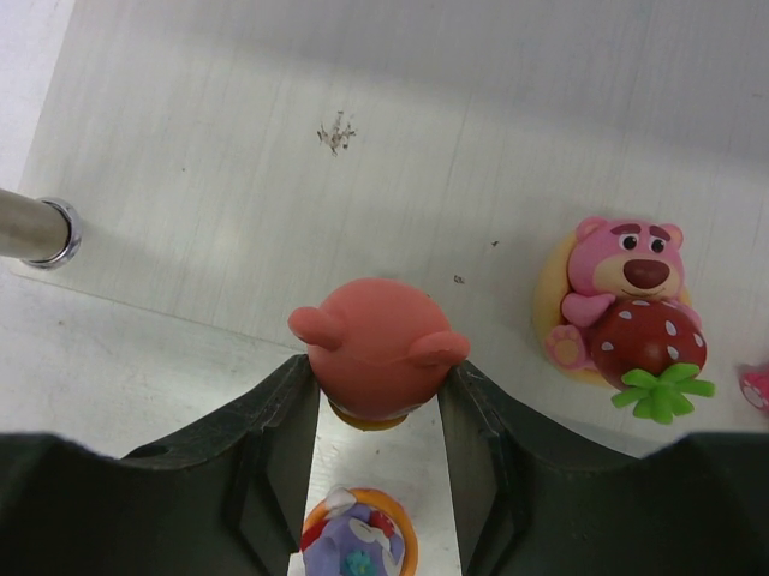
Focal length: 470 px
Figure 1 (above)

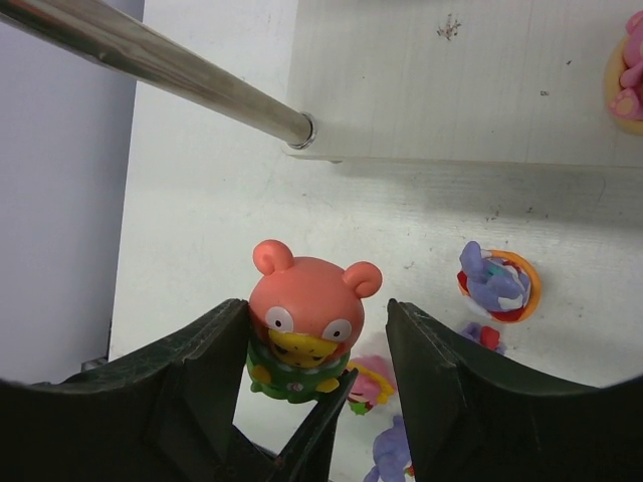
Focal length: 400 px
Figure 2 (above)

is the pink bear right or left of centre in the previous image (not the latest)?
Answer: right
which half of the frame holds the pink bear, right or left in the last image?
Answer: right
